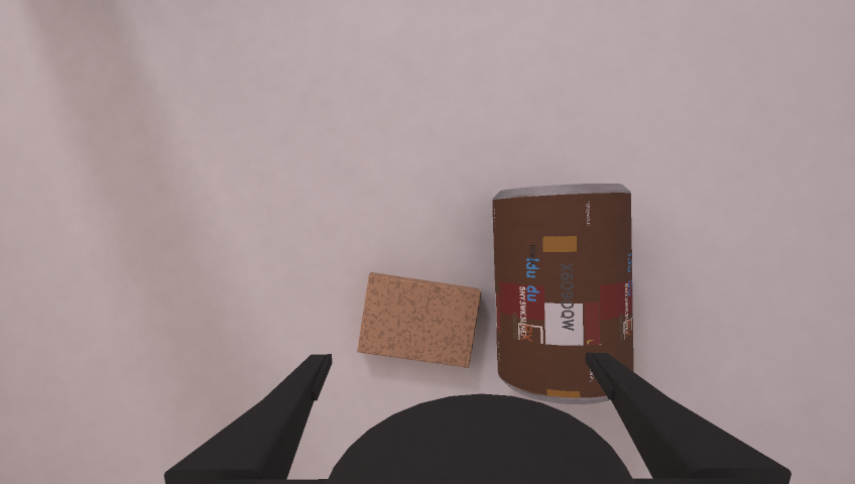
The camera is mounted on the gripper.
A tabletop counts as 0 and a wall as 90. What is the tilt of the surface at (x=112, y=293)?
0°.
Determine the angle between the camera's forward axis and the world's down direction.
4°.
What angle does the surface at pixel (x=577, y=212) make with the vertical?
83°.
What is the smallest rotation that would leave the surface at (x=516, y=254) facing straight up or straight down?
55°.
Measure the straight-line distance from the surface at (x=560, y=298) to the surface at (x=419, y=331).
93 millimetres.
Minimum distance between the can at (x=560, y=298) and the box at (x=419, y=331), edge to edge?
11 millimetres.
